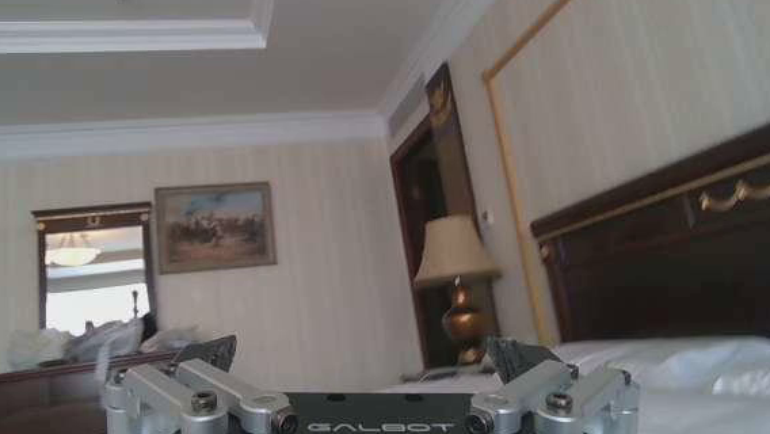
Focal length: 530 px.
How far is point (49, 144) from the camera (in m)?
3.656
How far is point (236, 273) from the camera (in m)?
3.729
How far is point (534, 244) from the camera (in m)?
2.378
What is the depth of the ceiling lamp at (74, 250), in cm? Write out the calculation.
Physical size ~ 32.1 cm
Edge pixels: (48, 250), (99, 250)
Size in pixels = 99 - 48 = 51 px
Distance = focal length * physical size / size in pixels = 530 * 32.1 / 51 = 333.6 cm
